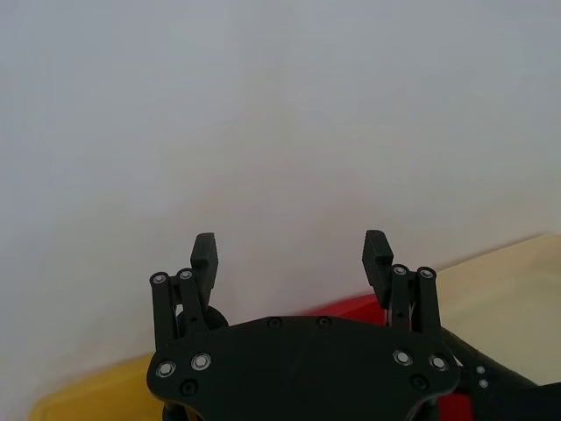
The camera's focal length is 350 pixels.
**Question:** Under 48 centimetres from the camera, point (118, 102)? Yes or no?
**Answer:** Yes

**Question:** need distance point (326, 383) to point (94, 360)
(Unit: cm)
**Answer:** Approximately 29.6 centimetres

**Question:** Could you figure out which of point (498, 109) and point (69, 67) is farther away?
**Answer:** Point (498, 109)

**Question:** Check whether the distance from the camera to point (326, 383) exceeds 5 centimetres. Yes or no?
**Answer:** Yes

